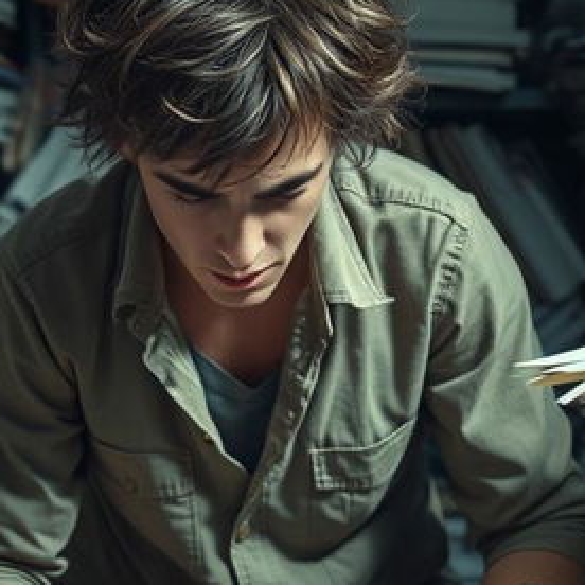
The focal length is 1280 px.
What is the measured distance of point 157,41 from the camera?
1170mm

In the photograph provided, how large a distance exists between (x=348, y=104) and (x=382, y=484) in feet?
1.47

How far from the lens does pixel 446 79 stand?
6.96 ft

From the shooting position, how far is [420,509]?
156 centimetres

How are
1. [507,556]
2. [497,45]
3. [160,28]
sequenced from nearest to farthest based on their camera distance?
1. [160,28]
2. [507,556]
3. [497,45]

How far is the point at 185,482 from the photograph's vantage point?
1402mm

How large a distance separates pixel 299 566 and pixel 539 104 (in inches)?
42.1

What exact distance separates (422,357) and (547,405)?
150mm

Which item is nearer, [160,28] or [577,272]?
[160,28]

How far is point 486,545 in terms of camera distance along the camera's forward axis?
147 cm

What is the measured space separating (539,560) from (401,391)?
9.3 inches

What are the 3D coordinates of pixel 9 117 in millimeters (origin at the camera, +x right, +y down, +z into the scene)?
(-520, -321, 2359)

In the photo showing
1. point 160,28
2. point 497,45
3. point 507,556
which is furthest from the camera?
point 497,45

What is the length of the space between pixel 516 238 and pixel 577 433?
35cm

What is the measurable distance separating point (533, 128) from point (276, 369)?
3.71 feet

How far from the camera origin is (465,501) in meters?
1.46

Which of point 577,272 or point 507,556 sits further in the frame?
point 577,272

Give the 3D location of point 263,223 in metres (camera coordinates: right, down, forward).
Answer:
(-0.03, -0.06, 1.20)

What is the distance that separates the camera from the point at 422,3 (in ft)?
6.94

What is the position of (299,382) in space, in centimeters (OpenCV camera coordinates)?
(1, 10, 138)

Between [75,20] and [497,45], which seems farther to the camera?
[497,45]

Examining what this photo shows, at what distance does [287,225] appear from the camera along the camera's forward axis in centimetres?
122

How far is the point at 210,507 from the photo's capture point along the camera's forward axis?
1.41m
